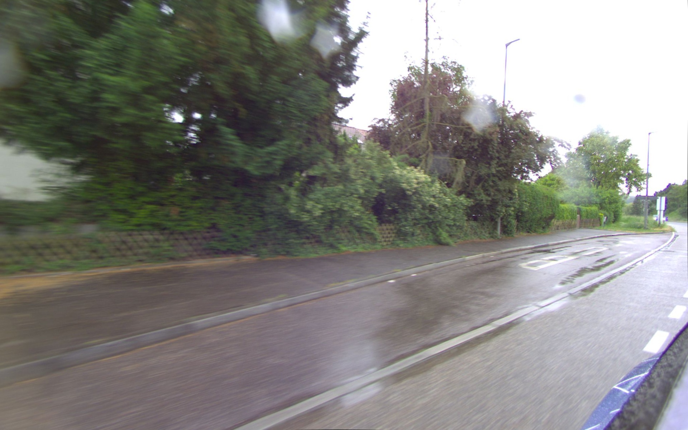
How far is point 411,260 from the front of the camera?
334 inches

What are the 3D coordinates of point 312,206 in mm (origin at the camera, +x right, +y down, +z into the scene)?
(-627, -94, 8214)

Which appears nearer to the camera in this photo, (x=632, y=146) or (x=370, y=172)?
(x=370, y=172)

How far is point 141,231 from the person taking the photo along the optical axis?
6634 millimetres

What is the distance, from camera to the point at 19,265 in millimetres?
5526

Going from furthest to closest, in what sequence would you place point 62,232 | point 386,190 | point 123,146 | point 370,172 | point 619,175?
point 619,175 → point 386,190 → point 370,172 → point 62,232 → point 123,146

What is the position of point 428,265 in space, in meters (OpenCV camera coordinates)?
(2.06, 1.22, 8.20)

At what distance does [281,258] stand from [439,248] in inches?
205

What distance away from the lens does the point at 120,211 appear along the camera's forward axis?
21.6 ft

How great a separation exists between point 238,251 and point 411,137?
34.1 ft

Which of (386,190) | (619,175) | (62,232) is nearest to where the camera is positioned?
(62,232)

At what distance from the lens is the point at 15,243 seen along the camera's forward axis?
18.0 feet

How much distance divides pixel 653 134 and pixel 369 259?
34441mm

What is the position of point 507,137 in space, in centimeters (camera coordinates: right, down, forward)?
(676, -286, 1434)

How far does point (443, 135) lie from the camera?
1438 cm

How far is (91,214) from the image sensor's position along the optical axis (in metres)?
6.38

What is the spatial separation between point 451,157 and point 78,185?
1311 centimetres

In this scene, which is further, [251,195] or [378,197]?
[378,197]

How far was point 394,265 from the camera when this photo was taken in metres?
7.73

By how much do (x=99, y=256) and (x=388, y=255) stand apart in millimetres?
6157

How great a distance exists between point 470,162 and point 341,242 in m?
7.74

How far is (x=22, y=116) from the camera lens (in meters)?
5.41

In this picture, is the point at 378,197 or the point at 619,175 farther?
the point at 619,175
